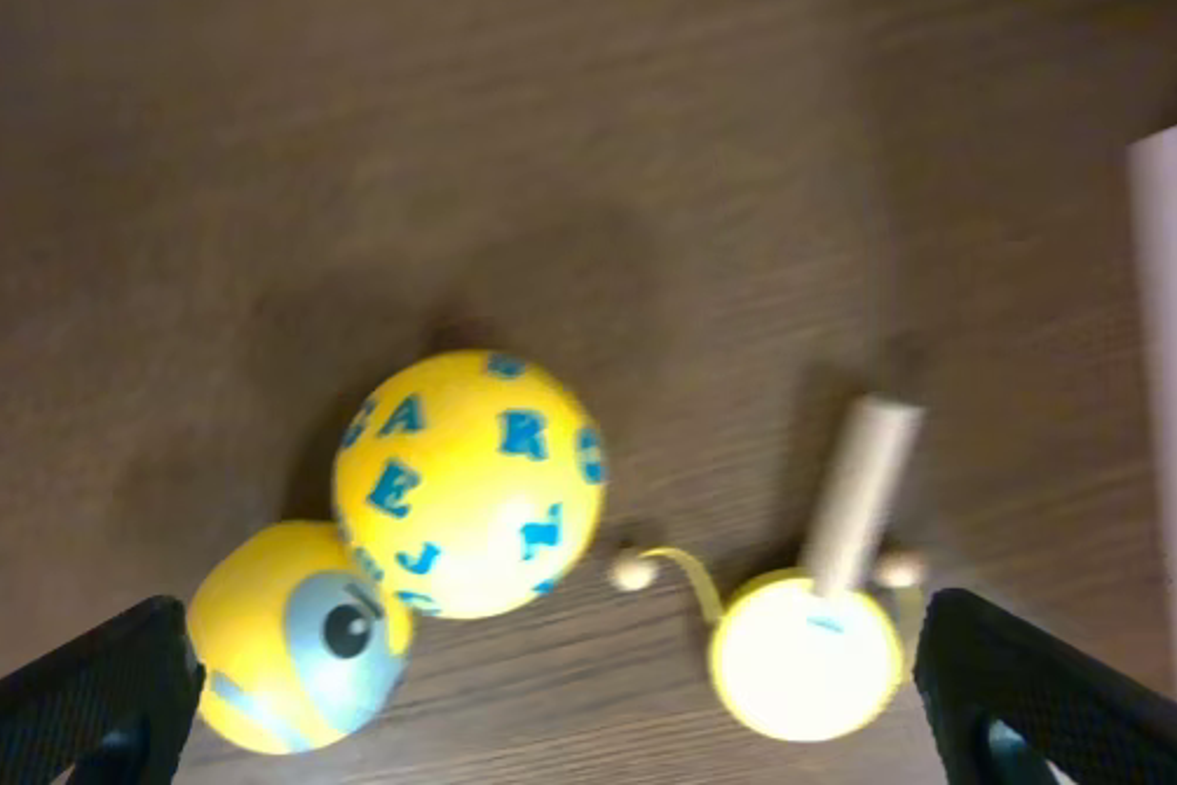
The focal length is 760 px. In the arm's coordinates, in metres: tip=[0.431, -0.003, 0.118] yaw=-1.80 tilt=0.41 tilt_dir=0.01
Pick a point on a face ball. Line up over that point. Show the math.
Face ball: pixel (298, 633)
Where the gripper would land: (598, 488)
Error right in the image ≈ -0.069 m
Error up in the image ≈ -0.035 m
Image right, in the arm's axes = (cos(yaw), sin(yaw)) = (cos(-1.80), sin(-1.80)) = (-0.227, -0.974)
Image up, in the arm's axes = (-sin(yaw), cos(yaw)) = (0.974, -0.227)
Move = error right · image right + error up · image up = -0.069 · (-0.227, -0.974) + (-0.035) · (0.974, -0.227) = (-0.018, 0.075) m
New position = tip + move = (0.431, -0.003) + (-0.018, 0.075) = (0.413, 0.072) m
Length of the move = √((-0.018)² + 0.075²) = 0.077 m
Already lined up (within 0.02 m)? 0.077 ≥ 0.02, so no
